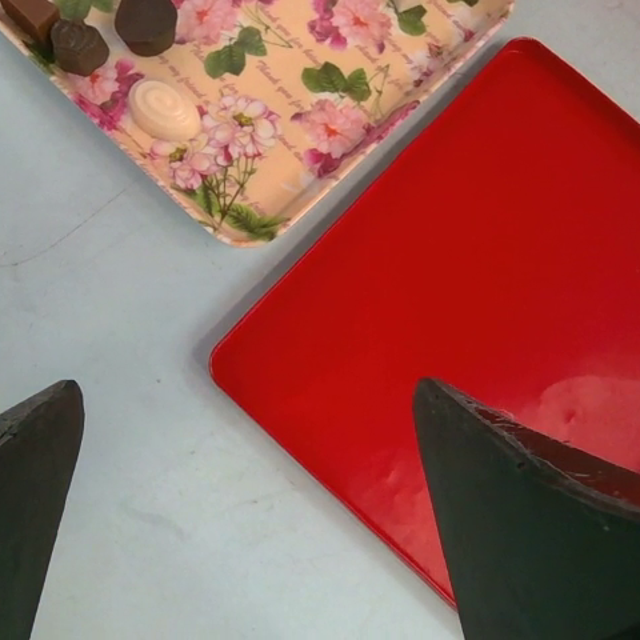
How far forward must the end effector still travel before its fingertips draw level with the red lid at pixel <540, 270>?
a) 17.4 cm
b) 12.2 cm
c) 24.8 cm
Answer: b
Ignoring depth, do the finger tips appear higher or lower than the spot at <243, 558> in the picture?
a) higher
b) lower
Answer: a
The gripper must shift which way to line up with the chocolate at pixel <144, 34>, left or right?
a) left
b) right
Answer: a
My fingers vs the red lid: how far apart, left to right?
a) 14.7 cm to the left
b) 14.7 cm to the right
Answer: b
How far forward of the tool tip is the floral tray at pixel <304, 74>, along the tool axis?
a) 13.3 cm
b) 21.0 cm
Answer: b
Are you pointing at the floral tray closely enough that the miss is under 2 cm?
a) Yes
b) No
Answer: b
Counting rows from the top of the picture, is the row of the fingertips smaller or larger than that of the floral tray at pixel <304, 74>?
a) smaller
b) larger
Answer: b
